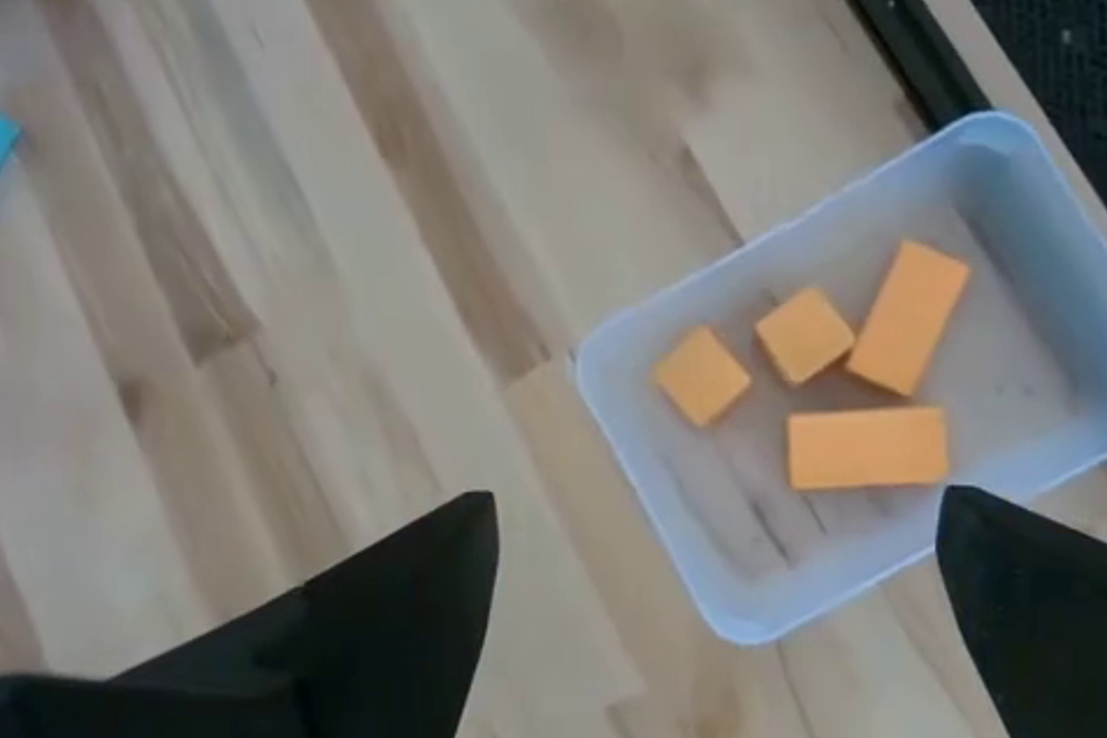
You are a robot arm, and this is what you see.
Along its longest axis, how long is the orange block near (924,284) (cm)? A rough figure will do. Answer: I'd guess 6 centimetres.
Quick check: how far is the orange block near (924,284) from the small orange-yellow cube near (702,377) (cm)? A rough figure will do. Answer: Just about 10 centimetres.
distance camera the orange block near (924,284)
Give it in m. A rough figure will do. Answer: It's roughly 0.31 metres from the lens.
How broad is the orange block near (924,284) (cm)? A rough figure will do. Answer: My estimate is 3 centimetres.
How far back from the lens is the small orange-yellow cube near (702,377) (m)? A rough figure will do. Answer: The small orange-yellow cube near (702,377) sits about 0.31 metres away.
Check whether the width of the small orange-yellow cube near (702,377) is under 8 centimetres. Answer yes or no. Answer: Yes
